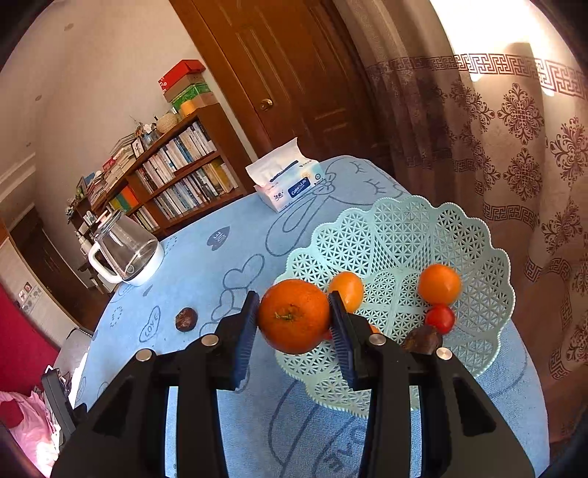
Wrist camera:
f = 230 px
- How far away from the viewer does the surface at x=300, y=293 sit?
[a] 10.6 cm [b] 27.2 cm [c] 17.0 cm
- a
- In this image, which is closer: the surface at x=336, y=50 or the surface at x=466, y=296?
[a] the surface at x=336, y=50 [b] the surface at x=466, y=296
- b
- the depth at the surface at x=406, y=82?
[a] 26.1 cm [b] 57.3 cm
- b
